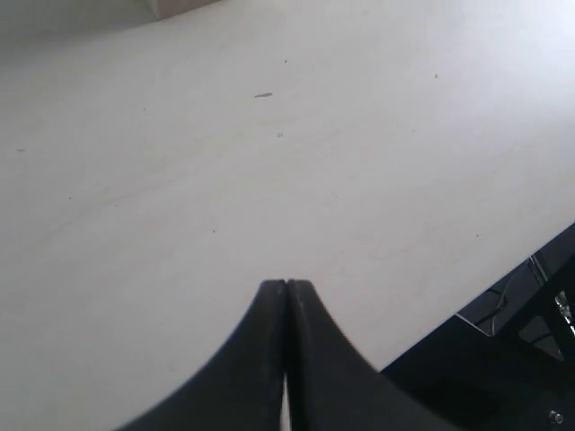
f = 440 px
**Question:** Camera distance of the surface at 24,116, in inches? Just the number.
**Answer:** 11.3

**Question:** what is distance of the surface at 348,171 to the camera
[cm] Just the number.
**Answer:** 34.1

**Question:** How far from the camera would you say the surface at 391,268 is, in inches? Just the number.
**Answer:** 13.3

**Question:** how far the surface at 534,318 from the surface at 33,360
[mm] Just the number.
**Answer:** 523

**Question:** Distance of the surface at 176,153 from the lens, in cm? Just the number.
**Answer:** 30.9

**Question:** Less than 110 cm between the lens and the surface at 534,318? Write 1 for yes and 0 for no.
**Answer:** 1

